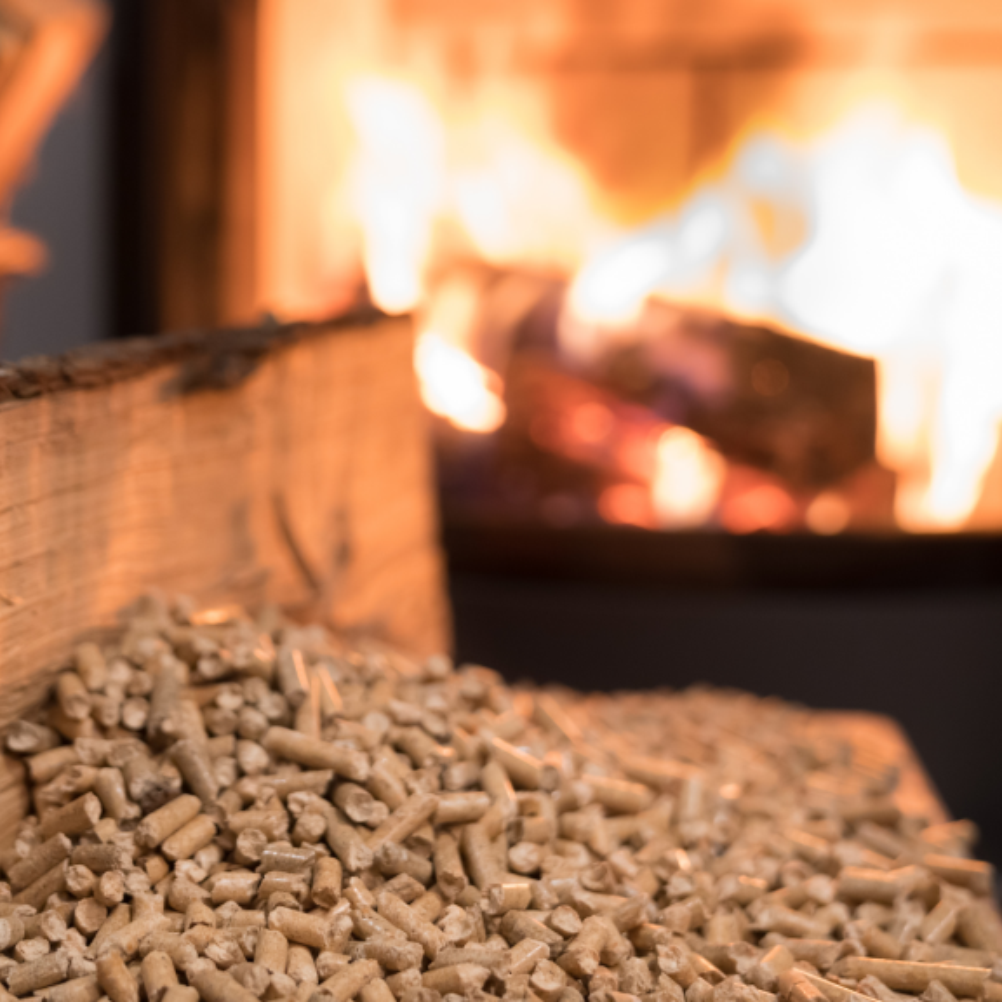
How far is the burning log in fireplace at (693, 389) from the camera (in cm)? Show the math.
Endpoints: (438, 463), (893, 478)
Physical size ≈ 13.1 cm
Apparent size = √((893 - 438)² + (478 - 463)²) = 455 px
Focal length ≈ 3580 px
Depth = focal length × physical size / apparent size = 3580 × 13.1 / 455 = 103.1 cm
